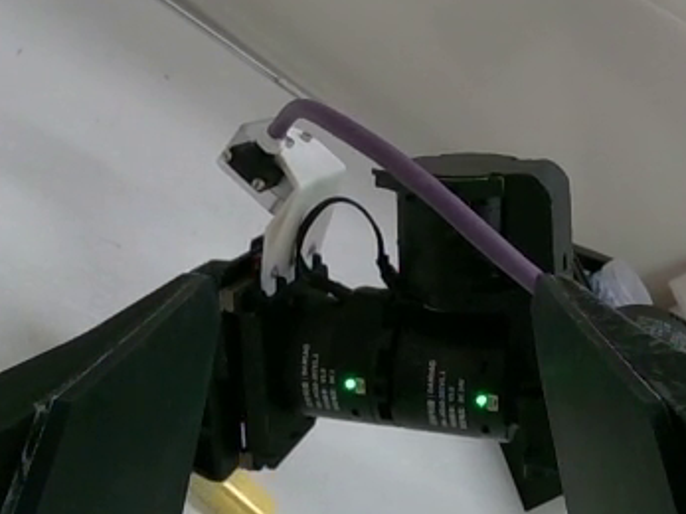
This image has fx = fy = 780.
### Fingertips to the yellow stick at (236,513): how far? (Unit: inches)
I'd put it at 12.2 inches.

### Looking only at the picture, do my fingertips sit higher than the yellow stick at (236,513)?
Yes.

